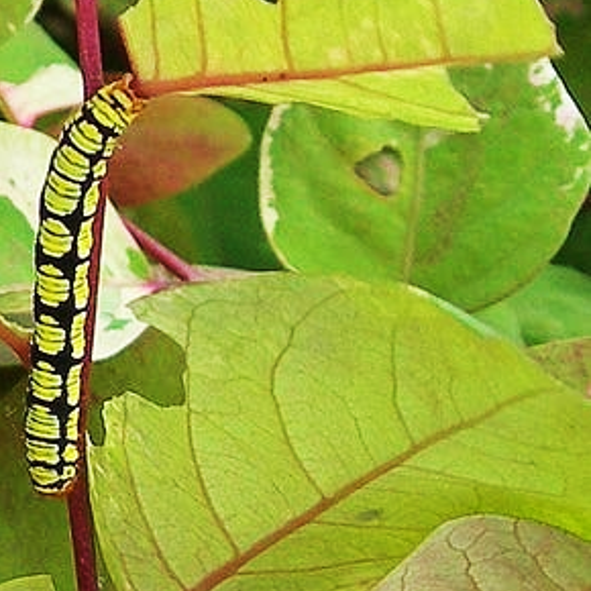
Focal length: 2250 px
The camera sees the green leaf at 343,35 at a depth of 202 mm.
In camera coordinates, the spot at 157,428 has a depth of 225 mm.
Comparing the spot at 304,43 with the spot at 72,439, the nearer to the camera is the spot at 304,43.
